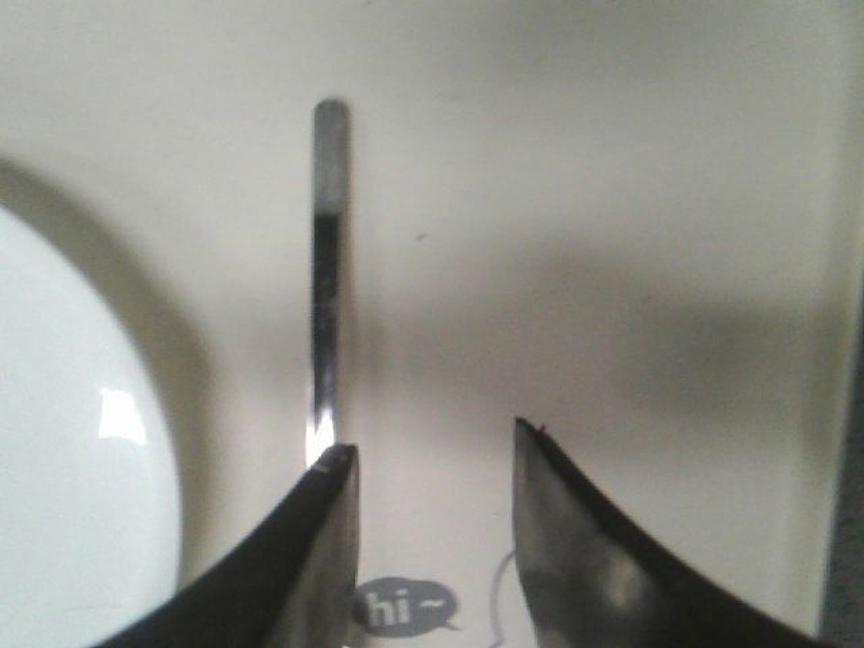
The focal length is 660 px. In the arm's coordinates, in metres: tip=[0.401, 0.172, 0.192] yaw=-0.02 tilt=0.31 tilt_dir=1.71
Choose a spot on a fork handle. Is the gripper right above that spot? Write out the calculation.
Fork handle: at (326, 270)
Spot straight below the gripper: (455, 410)
Offset right in the image ≈ -0.034 m
Offset up in the image ≈ 0.039 m
Image right, in the arm's axes = (cos(yaw), sin(yaw)) = (cos(-0.02), sin(-0.02)) = (1.000, -0.020)
Image up, in the arm's axes = (-sin(yaw), cos(yaw)) = (0.020, 1.000)
Move = offset right · image right + offset up · image up = -0.034 · (1.000, -0.020) + 0.039 · (0.020, 1.000) = (-0.033, 0.040) m
New position = tip + move = (0.401, 0.172) + (-0.033, 0.040) = (0.368, 0.212) m
Length of the move = √((-0.033)² + 0.040²) = 0.052 m
Lined up (within 0.02 m)? 0.052 ≥ 0.02, so no
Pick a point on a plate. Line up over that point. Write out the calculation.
Plate: at (68, 473)
Spot straight below the gripper: (455, 410)
Offset right in the image ≈ -0.106 m
Offset up in the image ≈ -0.014 m
Image right, in the arm's axes = (cos(yaw), sin(yaw)) = (cos(-0.02), sin(-0.02)) = (1.000, -0.020)
Image up, in the arm's axes = (-sin(yaw), cos(yaw)) = (0.020, 1.000)
Move = offset right · image right + offset up · image up = -0.106 · (1.000, -0.020) + (-0.014) · (0.020, 1.000) = (-0.106, -0.012) m
New position = tip + move = (0.401, 0.172) + (-0.106, -0.012) = (0.295, 0.160) m
Length of the move = √((-0.106)² + (-0.012)²) = 0.107 m
Already lined up (within 0.02 m)? 0.107 ≥ 0.02, so no
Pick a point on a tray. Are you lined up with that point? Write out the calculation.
Tray: at (608, 203)
Spot straight below the gripper: (455, 410)
Offset right in the image ≈ 0.042 m
Offset up in the image ≈ 0.056 m
Image right, in the arm's axes = (cos(yaw), sin(yaw)) = (cos(-0.02), sin(-0.02)) = (1.000, -0.020)
Image up, in the arm's axes = (-sin(yaw), cos(yaw)) = (0.020, 1.000)
Move = offset right · image right + offset up · image up = 0.042 · (1.000, -0.020) + 0.056 · (0.020, 1.000) = (0.043, 0.055) m
New position = tip + move = (0.401, 0.172) + (0.043, 0.055) = (0.444, 0.227) m
Length of the move = √(0.043² + 0.055²) = 0.070 m
Lined up (within 0.02 m)? 0.070 ≥ 0.02, so no
